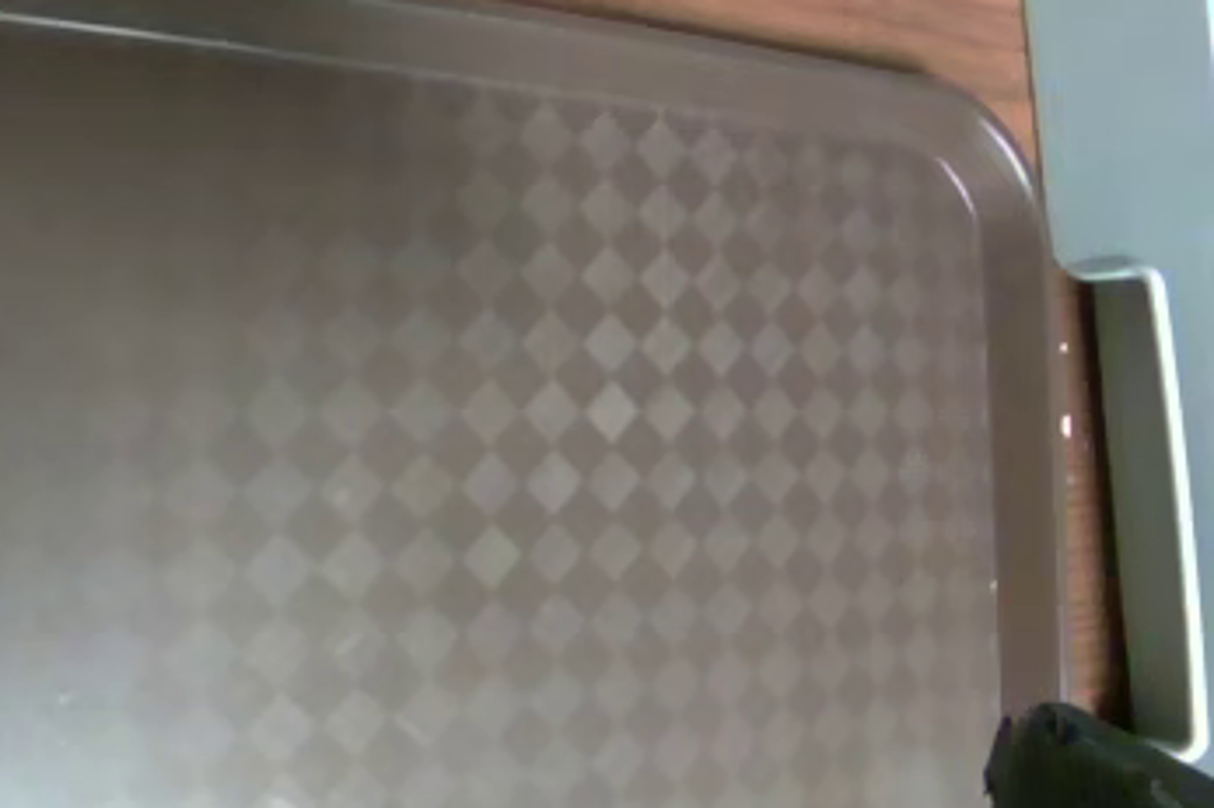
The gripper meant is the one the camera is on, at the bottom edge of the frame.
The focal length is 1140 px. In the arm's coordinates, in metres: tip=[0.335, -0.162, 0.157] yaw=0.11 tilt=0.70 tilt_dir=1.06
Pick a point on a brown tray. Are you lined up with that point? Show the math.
Brown tray: pixel (400, 362)
Going straight down, the gripper lands at: (115, 589)
Gap right in the picture ≈ 0.064 m
Gap up in the picture ≈ 0.051 m
Picture right, in the arm's axes = (cos(yaw), sin(yaw)) = (cos(0.11), sin(0.11)) = (0.994, 0.110)
Picture up, in the arm's axes = (-sin(yaw), cos(yaw)) = (-0.110, 0.994)
Move = gap right * picture right + gap up * picture up = 0.064 * (0.994, 0.110) + 0.051 * (-0.110, 0.994) = (0.058, 0.058) m
New position = tip + move = (0.335, -0.162) + (0.058, 0.058) = (0.393, -0.104) m
Distance to move = sqrt(0.058^2 + 0.058^2) = 0.082 m
Lined up (within 0.02 m)? 0.082 >= 0.02, so no
